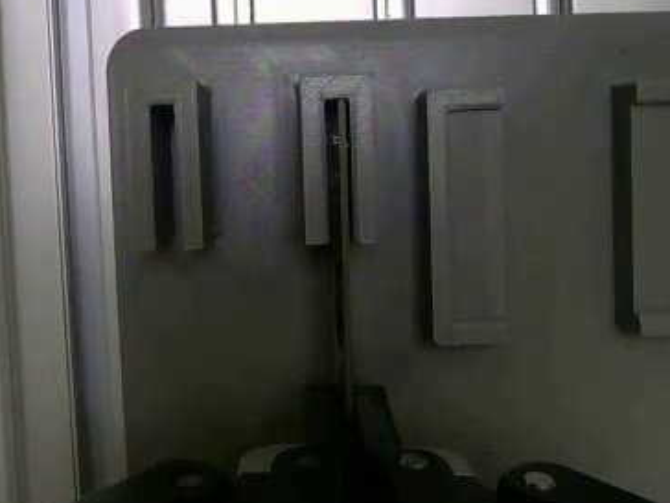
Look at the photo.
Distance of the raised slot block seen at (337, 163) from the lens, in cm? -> Depth: 15.3 centimeters.
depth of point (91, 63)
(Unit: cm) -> About 17.1 centimeters.
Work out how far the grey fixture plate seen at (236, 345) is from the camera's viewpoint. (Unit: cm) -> Its depth is about 17.4 centimeters.
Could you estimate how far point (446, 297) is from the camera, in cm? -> Approximately 16.8 centimeters.
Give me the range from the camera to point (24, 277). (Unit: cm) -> Its depth is about 17.6 centimeters.
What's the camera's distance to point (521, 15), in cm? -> That's 17.1 centimeters.
